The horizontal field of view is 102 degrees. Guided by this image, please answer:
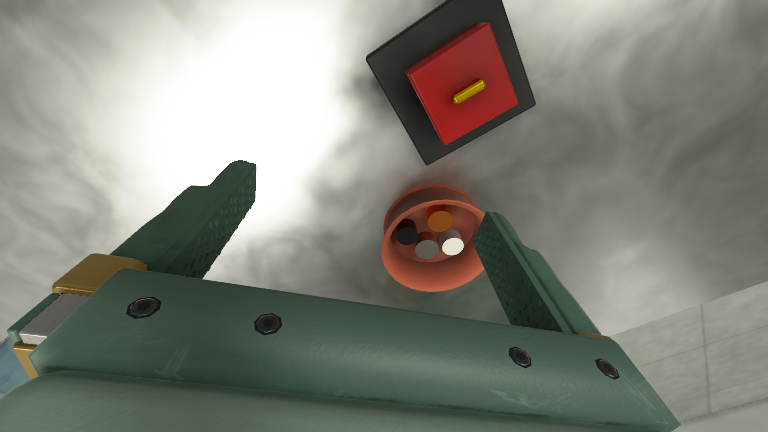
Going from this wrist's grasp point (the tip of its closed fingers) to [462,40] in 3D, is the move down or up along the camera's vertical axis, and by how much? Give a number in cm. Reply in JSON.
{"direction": "up", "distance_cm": 9.5}

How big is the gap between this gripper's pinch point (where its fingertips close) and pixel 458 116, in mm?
91

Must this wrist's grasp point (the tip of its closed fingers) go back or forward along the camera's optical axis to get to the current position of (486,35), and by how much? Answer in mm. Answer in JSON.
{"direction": "forward", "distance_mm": 23}

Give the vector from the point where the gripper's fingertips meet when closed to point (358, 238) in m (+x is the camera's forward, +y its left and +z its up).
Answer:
(0.149, 0.020, -0.027)

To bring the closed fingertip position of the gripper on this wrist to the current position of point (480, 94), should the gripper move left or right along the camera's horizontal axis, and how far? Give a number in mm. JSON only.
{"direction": "right", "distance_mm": 65}

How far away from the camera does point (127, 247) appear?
0.261 ft

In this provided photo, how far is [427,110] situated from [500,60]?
0.050 metres

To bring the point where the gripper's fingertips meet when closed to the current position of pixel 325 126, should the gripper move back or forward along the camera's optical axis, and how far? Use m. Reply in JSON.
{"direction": "forward", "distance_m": 0.092}

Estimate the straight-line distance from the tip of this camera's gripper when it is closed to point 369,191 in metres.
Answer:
0.124

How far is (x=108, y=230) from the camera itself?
0.287m

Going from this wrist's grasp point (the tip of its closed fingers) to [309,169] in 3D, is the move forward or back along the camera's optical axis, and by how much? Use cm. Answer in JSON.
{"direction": "forward", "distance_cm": 11.0}

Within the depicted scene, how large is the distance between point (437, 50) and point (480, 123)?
5.2 cm

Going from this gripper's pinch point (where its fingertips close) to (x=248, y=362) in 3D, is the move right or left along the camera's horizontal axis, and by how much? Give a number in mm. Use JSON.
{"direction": "left", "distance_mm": 17}

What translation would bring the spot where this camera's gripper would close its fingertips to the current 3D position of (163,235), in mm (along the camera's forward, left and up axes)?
(-67, 56, -10)

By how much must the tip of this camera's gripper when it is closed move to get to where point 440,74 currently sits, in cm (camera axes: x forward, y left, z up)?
(3.3, -3.9, 7.9)

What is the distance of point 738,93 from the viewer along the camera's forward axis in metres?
0.242

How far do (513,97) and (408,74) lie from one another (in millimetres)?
67

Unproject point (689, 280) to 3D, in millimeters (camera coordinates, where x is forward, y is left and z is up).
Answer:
(345, -339, -72)

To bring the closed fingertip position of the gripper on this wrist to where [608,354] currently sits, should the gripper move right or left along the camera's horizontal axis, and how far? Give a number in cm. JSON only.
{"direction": "right", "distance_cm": 5.6}

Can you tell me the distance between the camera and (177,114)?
236 mm
